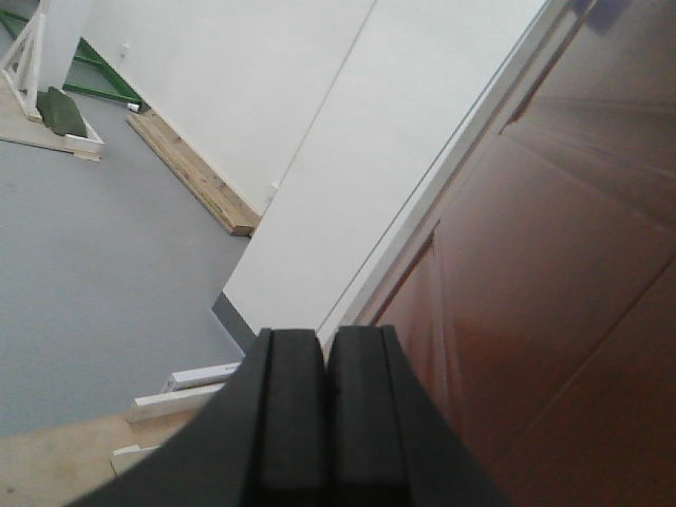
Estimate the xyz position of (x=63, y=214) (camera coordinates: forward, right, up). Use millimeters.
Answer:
(2450, -1225, 77)

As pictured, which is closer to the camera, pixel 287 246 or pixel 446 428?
pixel 446 428

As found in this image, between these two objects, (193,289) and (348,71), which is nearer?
(348,71)

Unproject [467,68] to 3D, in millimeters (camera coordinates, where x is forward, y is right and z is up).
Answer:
(1345, 361, 419)

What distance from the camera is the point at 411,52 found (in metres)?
1.708

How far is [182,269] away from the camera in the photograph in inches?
99.84

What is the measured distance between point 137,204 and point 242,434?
301.2cm

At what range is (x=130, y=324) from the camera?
2021mm

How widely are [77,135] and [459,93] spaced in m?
2.527

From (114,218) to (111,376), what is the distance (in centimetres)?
110.9

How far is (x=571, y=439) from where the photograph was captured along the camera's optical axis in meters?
0.252

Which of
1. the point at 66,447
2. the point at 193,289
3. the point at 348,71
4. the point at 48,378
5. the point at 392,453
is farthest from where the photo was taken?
the point at 193,289

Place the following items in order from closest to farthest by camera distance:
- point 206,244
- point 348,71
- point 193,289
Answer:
1. point 348,71
2. point 193,289
3. point 206,244

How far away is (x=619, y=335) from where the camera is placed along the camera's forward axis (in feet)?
0.815

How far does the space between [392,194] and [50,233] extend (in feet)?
5.139

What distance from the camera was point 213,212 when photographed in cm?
326.2

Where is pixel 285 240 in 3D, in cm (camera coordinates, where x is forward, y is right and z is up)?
(212.1, -16.6, -3.6)

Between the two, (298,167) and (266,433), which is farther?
(298,167)

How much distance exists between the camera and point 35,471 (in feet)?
4.269

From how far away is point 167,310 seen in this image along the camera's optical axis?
7.258 ft

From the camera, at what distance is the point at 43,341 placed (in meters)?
1.735

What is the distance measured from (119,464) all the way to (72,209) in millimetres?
1629

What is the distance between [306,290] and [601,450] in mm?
1808
